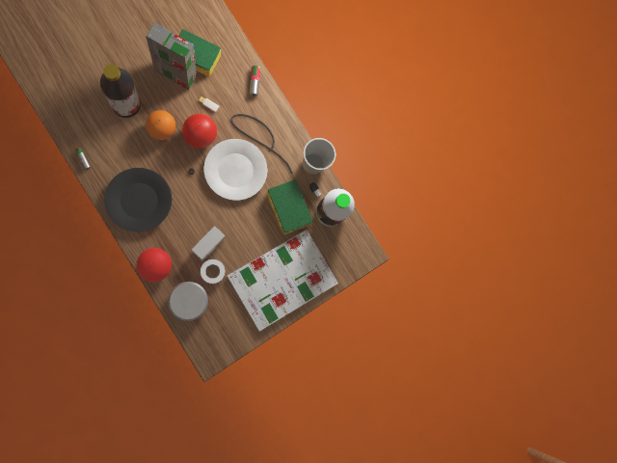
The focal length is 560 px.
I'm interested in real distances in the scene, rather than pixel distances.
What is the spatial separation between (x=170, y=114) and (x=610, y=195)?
1.857 m

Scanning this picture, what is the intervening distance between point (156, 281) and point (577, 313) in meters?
1.707

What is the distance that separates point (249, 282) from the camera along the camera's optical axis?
1.261 metres

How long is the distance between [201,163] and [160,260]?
0.254m

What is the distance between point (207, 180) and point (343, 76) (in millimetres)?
1078

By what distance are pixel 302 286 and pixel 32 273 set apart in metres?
1.102

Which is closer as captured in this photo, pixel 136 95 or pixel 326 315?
pixel 136 95

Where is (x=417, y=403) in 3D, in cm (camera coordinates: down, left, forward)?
(62.6, -39.8, 203.6)

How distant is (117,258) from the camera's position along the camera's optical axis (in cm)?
193.9

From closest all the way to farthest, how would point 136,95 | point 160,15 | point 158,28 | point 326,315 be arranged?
1. point 158,28
2. point 136,95
3. point 160,15
4. point 326,315

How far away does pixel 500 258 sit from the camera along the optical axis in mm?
2167

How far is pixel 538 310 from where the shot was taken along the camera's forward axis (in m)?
2.162

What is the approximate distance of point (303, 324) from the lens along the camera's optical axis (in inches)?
79.13

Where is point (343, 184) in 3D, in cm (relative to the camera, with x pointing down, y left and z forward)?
(-17.6, -13.2, 210.7)

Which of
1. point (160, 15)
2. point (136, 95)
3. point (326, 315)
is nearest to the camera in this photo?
point (136, 95)

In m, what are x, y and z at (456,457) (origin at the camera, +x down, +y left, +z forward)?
(0.820, -0.537, 2.031)

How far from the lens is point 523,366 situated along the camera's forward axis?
83.48 inches

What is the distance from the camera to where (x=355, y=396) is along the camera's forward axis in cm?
200.4

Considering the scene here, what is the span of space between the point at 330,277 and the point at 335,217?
0.506 ft

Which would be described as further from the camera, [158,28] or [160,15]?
[160,15]

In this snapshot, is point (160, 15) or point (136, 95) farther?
point (160, 15)

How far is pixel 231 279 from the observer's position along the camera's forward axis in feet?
4.120

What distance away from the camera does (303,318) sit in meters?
2.013
